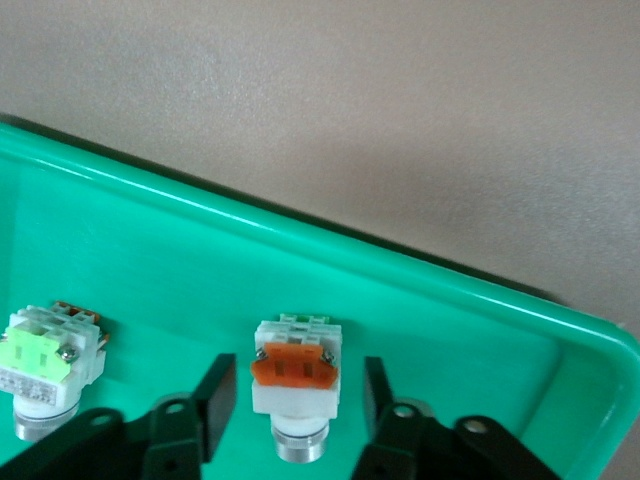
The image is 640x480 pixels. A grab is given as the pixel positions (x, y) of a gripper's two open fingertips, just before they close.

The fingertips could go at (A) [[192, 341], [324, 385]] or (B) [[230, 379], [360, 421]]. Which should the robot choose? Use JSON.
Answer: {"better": "B", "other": "finger_hits_object"}

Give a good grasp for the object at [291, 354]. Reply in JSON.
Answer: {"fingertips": [[241, 374], [365, 381]]}

